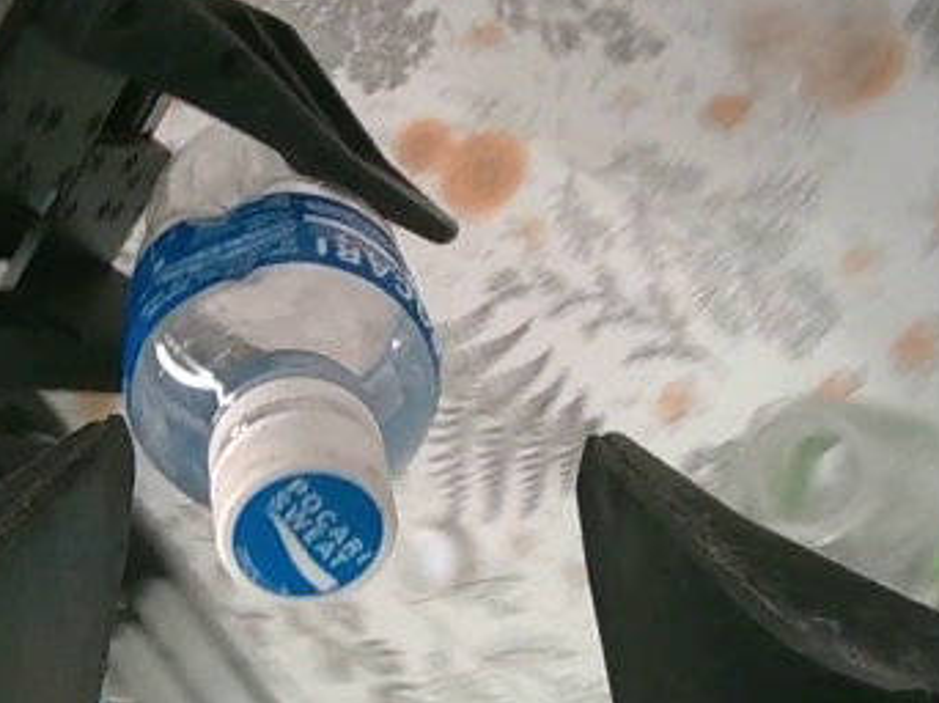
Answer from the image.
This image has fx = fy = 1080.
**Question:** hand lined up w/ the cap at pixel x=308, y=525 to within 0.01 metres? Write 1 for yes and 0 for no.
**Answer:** 0

